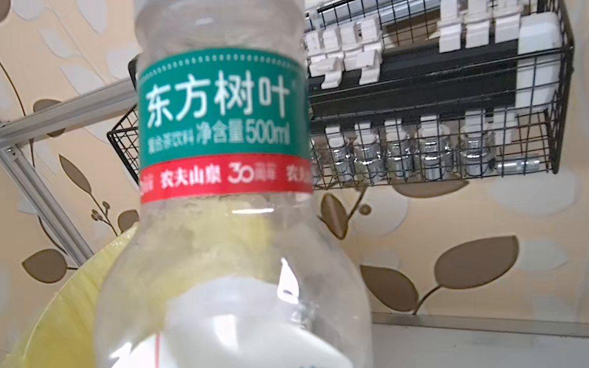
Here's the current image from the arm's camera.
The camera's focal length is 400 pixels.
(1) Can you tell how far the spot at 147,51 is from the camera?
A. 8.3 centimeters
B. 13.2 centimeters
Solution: A.
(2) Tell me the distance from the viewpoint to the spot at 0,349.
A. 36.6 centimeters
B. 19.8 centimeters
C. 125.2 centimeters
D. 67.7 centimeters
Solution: D.
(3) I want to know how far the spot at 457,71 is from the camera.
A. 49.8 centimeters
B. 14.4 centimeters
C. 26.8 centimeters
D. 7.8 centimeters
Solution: C.
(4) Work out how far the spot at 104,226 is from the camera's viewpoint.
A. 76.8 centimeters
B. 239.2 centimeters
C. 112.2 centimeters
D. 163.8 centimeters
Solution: A.
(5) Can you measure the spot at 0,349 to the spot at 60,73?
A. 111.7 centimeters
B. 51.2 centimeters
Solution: B.
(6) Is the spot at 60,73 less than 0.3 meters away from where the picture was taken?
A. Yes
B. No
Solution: B.
